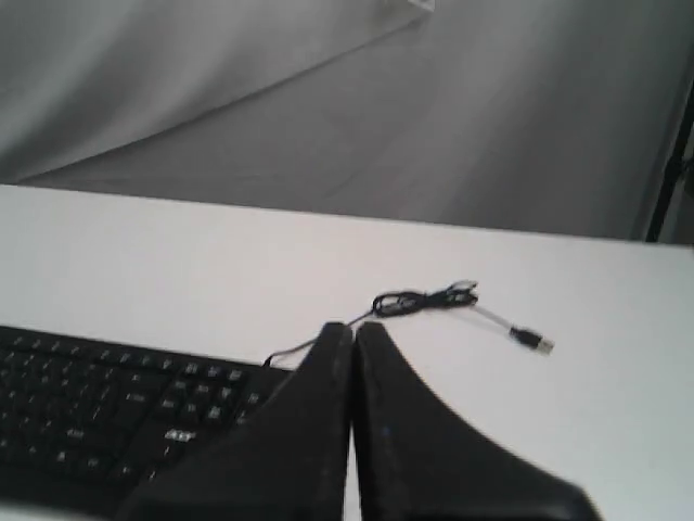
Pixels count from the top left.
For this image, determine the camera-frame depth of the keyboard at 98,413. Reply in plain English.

Estimated at 415 mm.

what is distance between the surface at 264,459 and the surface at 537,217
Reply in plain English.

That's roughly 1186 mm.

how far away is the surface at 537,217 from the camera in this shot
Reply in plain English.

Maybe 1167 mm.

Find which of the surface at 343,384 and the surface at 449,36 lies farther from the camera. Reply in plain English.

Looks like the surface at 449,36.

